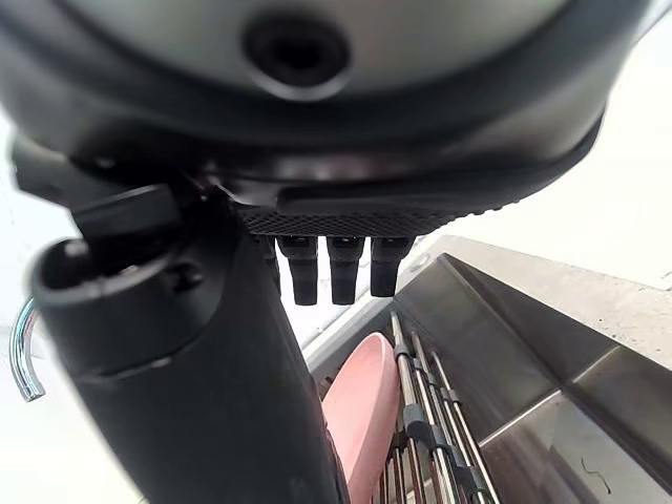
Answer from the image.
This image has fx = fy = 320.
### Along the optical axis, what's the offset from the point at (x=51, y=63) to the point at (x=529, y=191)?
27 millimeters

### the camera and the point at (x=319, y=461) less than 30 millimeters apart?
No

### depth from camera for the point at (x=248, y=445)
61 millimeters

